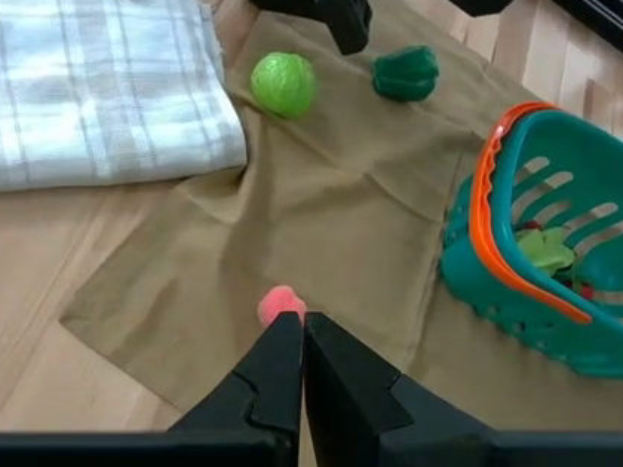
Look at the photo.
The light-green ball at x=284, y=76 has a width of 4.9 centimetres.
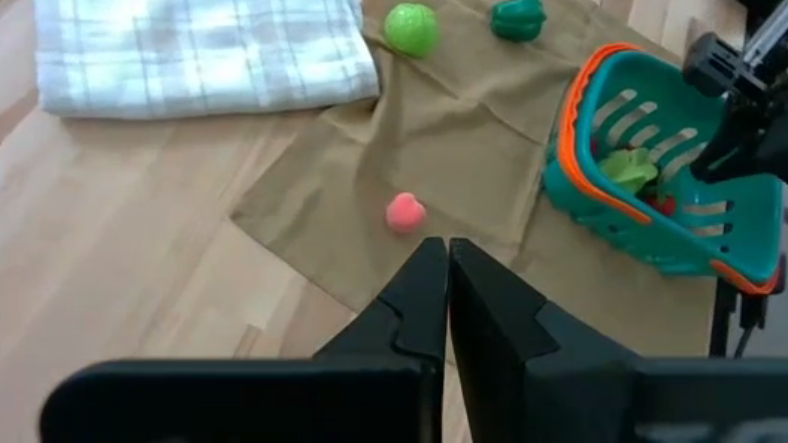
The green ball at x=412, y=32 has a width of 5.0 centimetres.
